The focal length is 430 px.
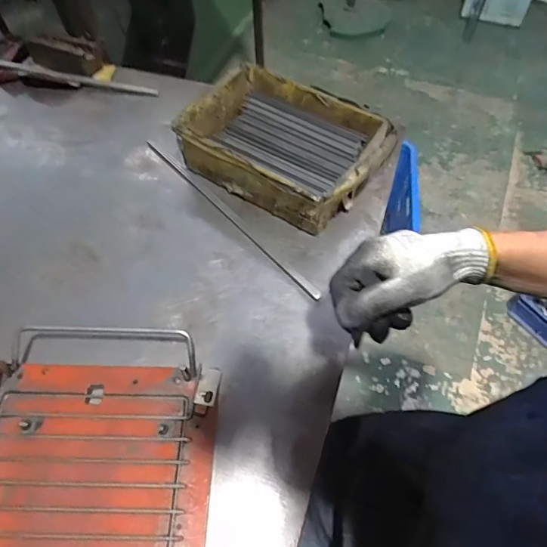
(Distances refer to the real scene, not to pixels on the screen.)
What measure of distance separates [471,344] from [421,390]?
0.206 meters

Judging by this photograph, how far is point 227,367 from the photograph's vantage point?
1.519 ft

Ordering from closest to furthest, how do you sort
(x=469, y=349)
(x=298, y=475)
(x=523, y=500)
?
(x=523, y=500)
(x=298, y=475)
(x=469, y=349)

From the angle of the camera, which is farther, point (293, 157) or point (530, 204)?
point (530, 204)

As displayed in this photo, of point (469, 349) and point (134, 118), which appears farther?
point (469, 349)

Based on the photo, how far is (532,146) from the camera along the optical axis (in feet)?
5.189

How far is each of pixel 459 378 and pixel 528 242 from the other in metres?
0.901

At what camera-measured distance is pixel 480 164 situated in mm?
1571

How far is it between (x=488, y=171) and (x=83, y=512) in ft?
5.287

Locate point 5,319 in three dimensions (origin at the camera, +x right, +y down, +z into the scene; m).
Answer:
(-0.293, 0.050, 0.471)

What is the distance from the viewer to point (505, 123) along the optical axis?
166.8 centimetres

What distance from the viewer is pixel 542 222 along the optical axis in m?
1.453

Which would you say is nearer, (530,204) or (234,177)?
(234,177)

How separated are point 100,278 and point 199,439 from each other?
0.228 meters

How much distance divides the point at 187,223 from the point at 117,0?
66.74 inches

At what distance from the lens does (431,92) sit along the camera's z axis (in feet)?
5.934

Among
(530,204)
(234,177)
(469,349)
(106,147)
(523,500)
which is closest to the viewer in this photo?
(523,500)

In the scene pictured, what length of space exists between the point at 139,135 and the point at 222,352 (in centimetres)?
38.2

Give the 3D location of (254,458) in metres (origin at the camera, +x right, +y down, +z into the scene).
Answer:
(-0.018, 0.178, 0.414)

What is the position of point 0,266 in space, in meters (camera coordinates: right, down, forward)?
(-0.325, -0.009, 0.512)

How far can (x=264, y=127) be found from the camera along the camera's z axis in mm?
612

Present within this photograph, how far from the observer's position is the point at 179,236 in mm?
548

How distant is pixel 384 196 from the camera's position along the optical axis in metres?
0.589
